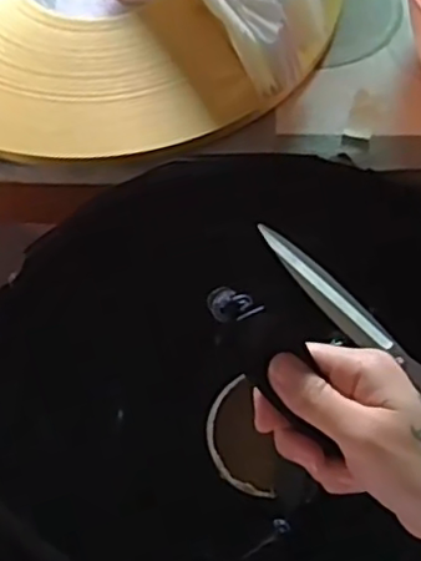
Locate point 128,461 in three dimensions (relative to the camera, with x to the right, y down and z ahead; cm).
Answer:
(-5.0, 11.2, 45.4)

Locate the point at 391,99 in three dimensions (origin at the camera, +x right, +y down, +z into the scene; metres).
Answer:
(0.131, -0.128, 0.557)

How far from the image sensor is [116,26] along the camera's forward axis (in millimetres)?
596

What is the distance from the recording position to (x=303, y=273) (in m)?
0.489

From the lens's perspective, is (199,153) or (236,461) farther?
(199,153)

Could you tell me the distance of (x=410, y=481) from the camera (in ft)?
0.997

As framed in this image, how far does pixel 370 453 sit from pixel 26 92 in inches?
14.76

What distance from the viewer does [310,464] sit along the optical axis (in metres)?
0.340

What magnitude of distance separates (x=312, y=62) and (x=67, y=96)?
178 mm

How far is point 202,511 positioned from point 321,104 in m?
0.304

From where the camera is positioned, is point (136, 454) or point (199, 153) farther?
point (199, 153)

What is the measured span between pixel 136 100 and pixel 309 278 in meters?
0.180

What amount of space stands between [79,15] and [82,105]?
0.356 ft

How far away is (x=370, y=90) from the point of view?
1.845 ft

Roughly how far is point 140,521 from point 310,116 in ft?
1.015

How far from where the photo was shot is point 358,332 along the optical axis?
1.563 ft

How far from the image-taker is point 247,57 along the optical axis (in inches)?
20.40

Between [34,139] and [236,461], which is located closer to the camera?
[236,461]

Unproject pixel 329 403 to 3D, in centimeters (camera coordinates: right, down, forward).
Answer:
(5.2, 5.4, 32.1)

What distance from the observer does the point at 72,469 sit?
0.445m

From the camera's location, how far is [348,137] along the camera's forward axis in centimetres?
54.9
